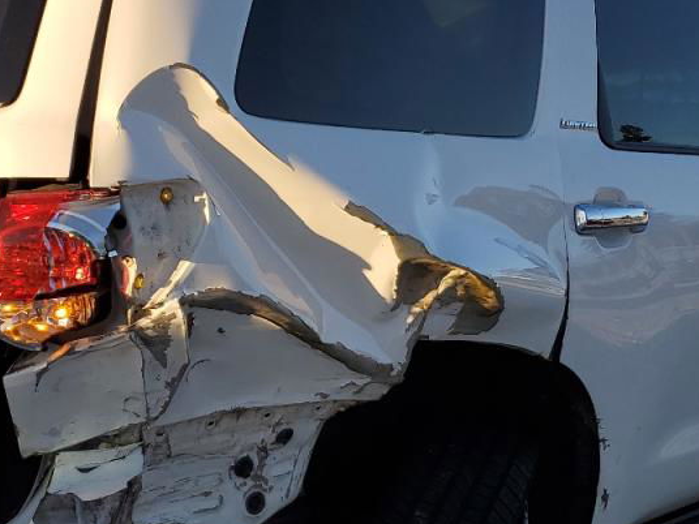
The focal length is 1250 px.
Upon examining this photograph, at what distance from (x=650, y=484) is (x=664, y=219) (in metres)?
0.69

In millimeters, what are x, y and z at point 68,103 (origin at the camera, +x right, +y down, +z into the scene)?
(-461, -259, 2023)

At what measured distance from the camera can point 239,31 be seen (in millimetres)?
2257

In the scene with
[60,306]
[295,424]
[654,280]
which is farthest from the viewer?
[654,280]

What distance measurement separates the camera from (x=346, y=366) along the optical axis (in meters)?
2.27

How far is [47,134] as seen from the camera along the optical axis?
1.99 m

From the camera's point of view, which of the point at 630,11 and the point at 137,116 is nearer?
the point at 137,116

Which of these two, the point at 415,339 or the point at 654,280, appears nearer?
the point at 415,339

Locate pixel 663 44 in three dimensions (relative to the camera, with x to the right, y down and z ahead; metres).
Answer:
(0.80, -0.56, 3.30)

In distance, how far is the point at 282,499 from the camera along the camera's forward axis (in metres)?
2.33

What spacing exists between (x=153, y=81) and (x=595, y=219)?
3.84 feet

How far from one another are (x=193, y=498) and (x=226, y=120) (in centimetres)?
67

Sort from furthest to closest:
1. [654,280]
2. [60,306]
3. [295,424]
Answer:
[654,280]
[295,424]
[60,306]

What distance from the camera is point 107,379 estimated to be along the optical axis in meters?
1.99

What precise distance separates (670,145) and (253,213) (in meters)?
1.44

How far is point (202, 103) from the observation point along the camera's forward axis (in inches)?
84.7

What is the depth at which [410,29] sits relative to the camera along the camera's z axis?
262 cm

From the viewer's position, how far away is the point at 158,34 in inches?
83.9

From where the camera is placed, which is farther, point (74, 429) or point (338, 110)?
point (338, 110)

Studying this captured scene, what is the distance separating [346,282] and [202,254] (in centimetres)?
31

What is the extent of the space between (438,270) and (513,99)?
593 mm

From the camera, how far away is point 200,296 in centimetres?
205

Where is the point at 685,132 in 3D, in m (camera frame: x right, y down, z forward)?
(0.86, -0.33, 3.30)
